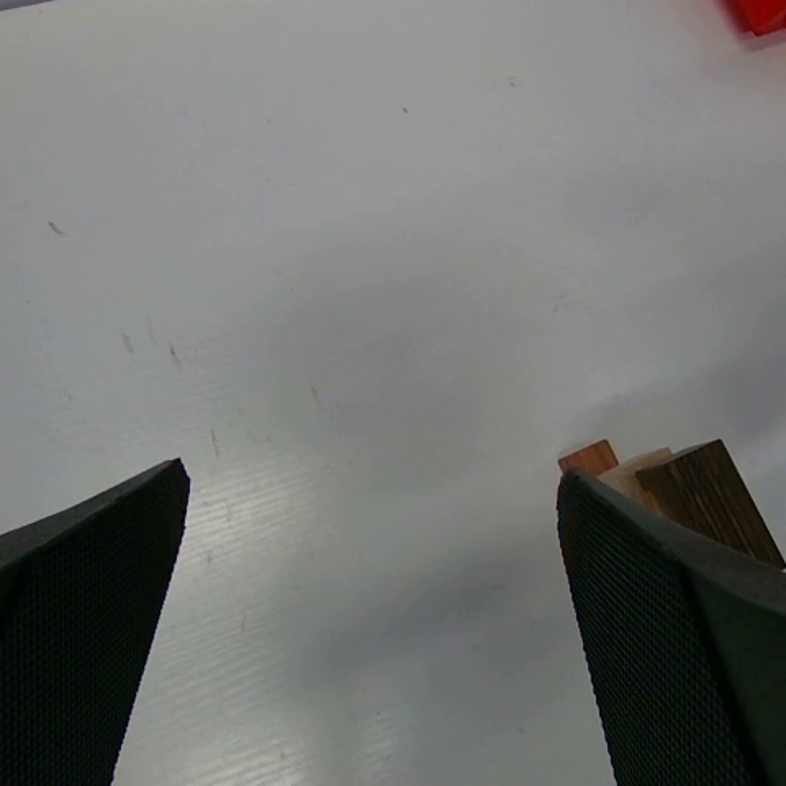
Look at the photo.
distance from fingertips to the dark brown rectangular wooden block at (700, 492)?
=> 18.3 cm
